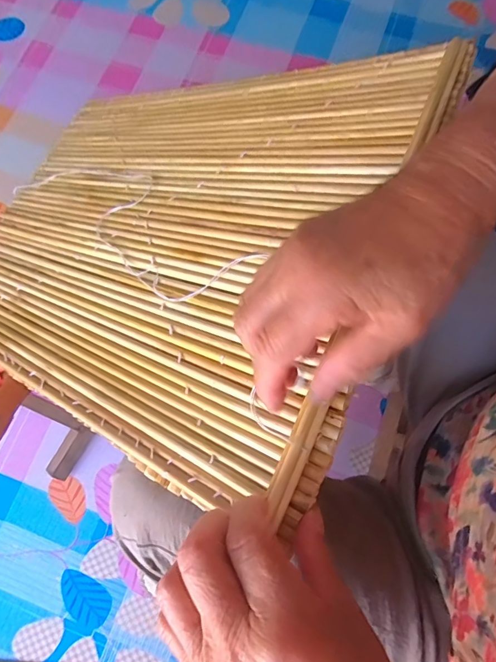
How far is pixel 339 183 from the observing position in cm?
30.3

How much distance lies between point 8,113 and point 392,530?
966mm

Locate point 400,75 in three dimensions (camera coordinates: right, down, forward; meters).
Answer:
(0.112, -0.188, 0.318)

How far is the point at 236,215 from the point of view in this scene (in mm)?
334

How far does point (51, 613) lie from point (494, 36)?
1.26 meters

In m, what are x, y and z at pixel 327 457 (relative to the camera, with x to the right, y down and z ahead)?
(0.042, 0.068, 0.222)

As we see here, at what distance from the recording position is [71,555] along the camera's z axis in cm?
60.5

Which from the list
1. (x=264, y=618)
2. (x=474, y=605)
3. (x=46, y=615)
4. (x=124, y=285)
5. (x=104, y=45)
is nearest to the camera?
(x=264, y=618)

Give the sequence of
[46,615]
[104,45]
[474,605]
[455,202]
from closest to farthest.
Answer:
1. [455,202]
2. [474,605]
3. [46,615]
4. [104,45]

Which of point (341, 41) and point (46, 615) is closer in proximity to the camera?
point (46, 615)

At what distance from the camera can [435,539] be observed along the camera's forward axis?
311 mm

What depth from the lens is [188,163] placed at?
39.1 centimetres

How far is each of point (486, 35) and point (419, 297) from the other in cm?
96.9

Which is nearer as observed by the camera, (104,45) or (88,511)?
(88,511)

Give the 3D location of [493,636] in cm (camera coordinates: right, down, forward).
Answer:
(14.1, 17.6, 23.9)

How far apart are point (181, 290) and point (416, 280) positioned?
0.633 feet

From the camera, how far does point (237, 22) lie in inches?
34.28

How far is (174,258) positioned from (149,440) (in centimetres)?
14.8

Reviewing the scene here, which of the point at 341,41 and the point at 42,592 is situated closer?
the point at 42,592

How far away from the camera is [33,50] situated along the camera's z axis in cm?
86.3

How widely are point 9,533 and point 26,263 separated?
0.43 m

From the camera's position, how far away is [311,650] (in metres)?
0.15

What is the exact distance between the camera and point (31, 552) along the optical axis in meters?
0.60
